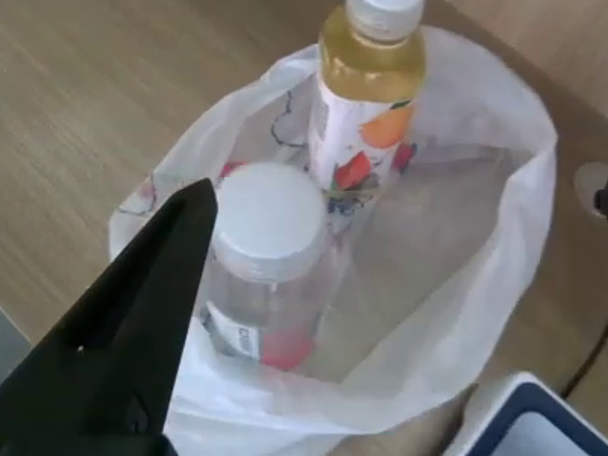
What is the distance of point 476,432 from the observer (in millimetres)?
274

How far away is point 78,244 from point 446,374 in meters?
0.249

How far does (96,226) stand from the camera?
0.352 meters

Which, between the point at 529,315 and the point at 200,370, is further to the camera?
the point at 529,315

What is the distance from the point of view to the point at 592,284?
1.251 feet

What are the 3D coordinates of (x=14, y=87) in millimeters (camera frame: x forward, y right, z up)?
(393, -213, 105)

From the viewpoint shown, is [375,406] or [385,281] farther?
[385,281]

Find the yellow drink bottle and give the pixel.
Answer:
[369,76]

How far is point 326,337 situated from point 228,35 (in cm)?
27.8

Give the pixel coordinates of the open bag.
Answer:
(493,296)

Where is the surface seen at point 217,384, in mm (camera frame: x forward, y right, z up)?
(273, -45, -83)

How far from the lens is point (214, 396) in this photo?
273 mm

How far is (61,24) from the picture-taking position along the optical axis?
424mm

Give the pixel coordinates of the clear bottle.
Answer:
(261, 274)

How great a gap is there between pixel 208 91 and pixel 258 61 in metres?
0.055

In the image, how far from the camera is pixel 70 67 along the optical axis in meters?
0.407

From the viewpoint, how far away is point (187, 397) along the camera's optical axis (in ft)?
0.910

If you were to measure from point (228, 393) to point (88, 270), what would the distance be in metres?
0.133

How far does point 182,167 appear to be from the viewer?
0.349m
